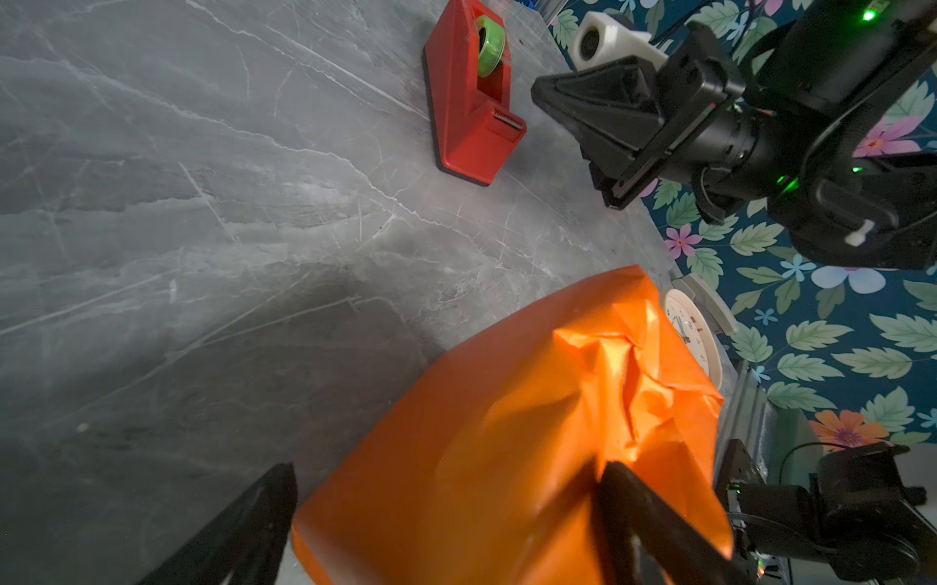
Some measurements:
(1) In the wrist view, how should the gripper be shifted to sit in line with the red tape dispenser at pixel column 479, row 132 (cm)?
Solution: The move is 2.9 centimeters right and 7.9 centimeters up.
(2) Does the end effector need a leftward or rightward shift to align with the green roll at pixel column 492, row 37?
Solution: Pretty sure it's right.
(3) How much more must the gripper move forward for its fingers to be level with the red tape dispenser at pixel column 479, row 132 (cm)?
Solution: Estimated 23.9 centimeters.
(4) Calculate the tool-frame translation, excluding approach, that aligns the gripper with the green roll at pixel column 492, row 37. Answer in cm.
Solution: To center the green roll at pixel column 492, row 37 on the tool axis, the gripper moves 4.2 centimeters right and 14.9 centimeters up.
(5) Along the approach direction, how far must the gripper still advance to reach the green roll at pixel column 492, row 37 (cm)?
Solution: 29.1 centimeters along the approach axis.
